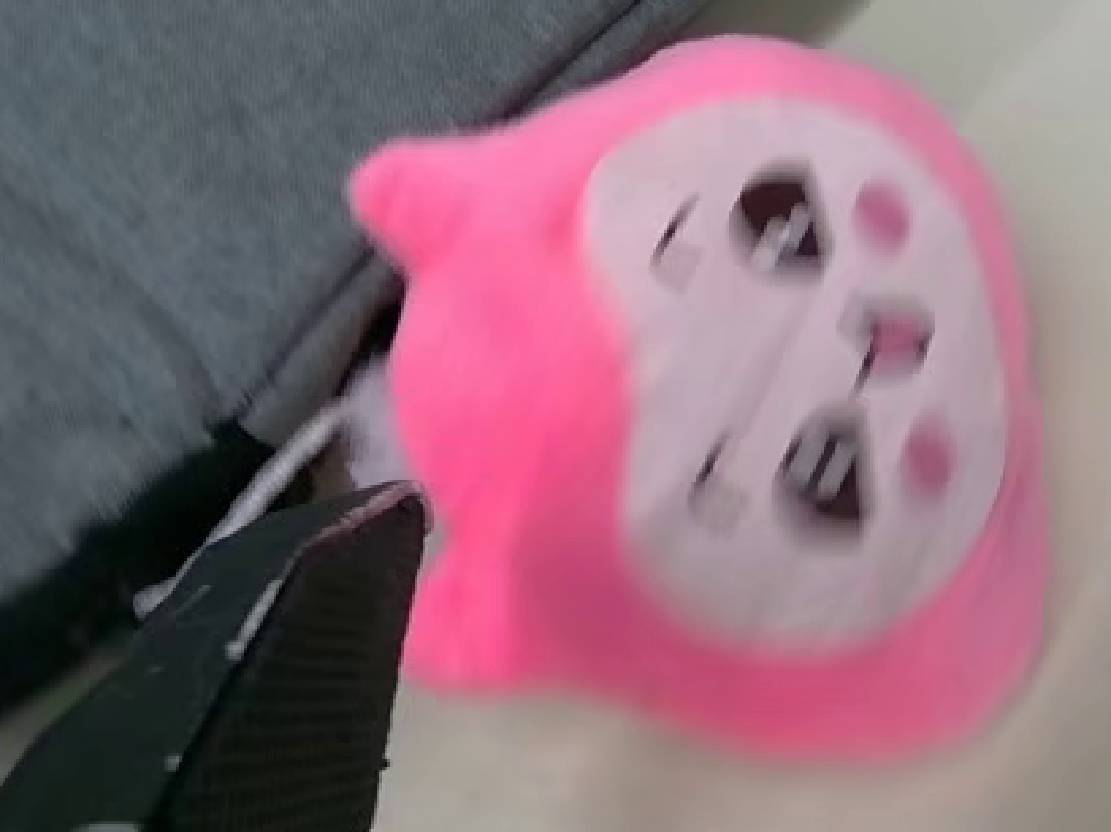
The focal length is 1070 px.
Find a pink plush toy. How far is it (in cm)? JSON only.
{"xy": [716, 413], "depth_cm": 11.5}
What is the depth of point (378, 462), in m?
0.14
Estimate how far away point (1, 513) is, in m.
0.13
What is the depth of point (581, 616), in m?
0.12
